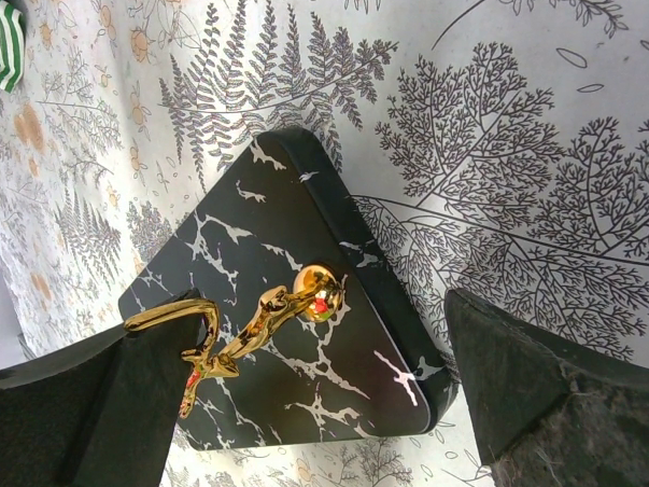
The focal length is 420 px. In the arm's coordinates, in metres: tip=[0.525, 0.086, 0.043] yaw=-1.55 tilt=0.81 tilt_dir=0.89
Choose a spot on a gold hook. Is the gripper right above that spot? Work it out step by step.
Gold hook: pixel (315, 297)
Going straight down, the gripper lands at: (356, 276)
Gap right in the image ≈ -0.014 m
Gap up in the image ≈ -0.012 m
Image right, in the arm's axes = (cos(yaw), sin(yaw)) = (cos(-1.55), sin(-1.55)) = (0.021, -1.000)
Image up, in the arm's axes = (-sin(yaw), cos(yaw)) = (1.000, 0.021)
Move = gap right × image right + gap up × image up = -0.014 × (0.021, -1.000) + (-0.012) × (1.000, 0.021) = (-0.012, 0.014) m
Goal = tip + move = (0.525, 0.086) + (-0.012, 0.014) = (0.513, 0.100) m
Length of the move = √((-0.012)² + 0.014²) = 0.018 m
Lined up (within 0.02 m)? 0.018 < 0.02, so yes
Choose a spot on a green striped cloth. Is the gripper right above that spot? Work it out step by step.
Green striped cloth: pixel (2, 46)
Going straight down, the gripper lands at: (356, 276)
Gap right in the image ≈ -0.376 m
Gap up in the image ≈ 0.095 m
Image right, in the arm's axes = (cos(yaw), sin(yaw)) = (cos(-1.55), sin(-1.55)) = (0.021, -1.000)
Image up, in the arm's axes = (-sin(yaw), cos(yaw)) = (1.000, 0.021)
Move = gap right × image right + gap up × image up = -0.376 × (0.021, -1.000) + 0.095 × (1.000, 0.021) = (0.087, 0.378) m
Goal = tip + move = (0.525, 0.086) + (0.087, 0.378) = (0.612, 0.464) m
Length of the move = √(0.087² + 0.378²) = 0.388 m
Lined up (within 0.02 m)? 0.388 ≥ 0.02, so no
